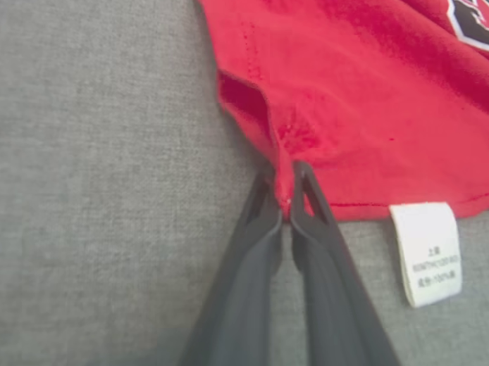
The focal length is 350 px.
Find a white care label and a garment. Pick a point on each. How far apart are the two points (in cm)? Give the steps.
White care label: at (425, 219), depth ~ 12.2 cm
Garment: at (391, 84), depth ~ 15.5 cm
Offset across the image ~ 5.4 cm
Depth offset = 15.5 - 12.2 = 3.3 cm
Straight-line distance = sqrt(offset across the image**2 + depth offset**2) = sqrt(5.4**2 + 3.3**2) = 6.3 cm
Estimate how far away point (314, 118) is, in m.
0.121
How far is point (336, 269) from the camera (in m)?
0.069
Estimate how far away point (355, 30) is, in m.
0.164
